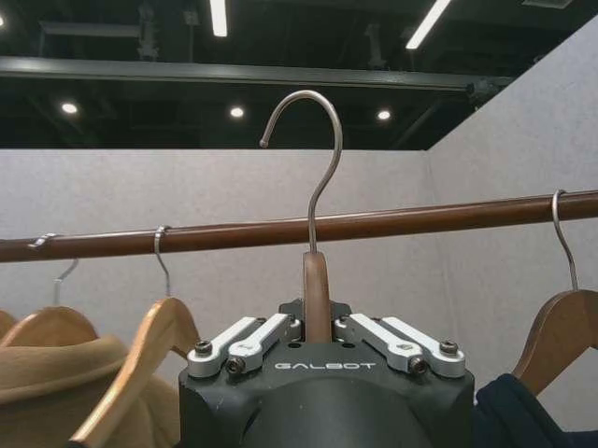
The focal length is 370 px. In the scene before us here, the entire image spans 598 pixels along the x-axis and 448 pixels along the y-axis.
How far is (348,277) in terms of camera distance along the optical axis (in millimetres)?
891

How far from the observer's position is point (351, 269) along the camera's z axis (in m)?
0.89

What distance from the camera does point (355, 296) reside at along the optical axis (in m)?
0.89
